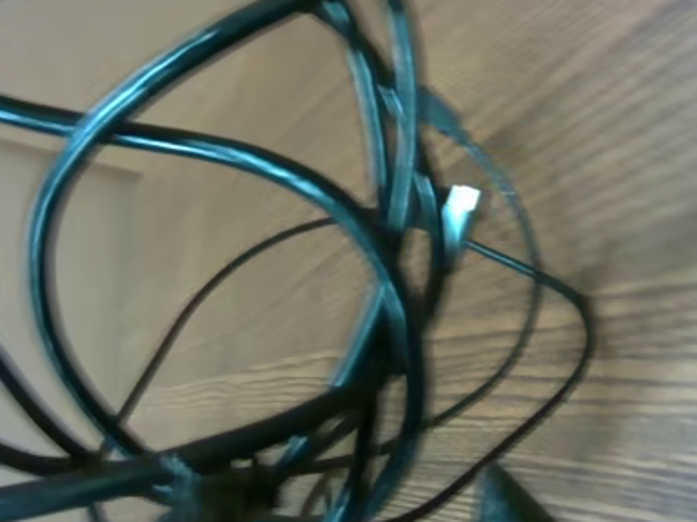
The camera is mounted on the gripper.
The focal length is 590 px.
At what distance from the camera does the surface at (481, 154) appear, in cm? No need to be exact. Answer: 32cm or so.
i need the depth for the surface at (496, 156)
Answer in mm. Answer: 311mm or so.
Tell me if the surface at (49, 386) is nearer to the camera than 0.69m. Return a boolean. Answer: false
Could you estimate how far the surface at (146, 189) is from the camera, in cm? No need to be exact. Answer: About 101cm from the camera.
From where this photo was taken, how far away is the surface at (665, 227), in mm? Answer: Somewhere near 227mm.
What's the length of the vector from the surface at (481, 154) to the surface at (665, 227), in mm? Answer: Straight line: 116mm.
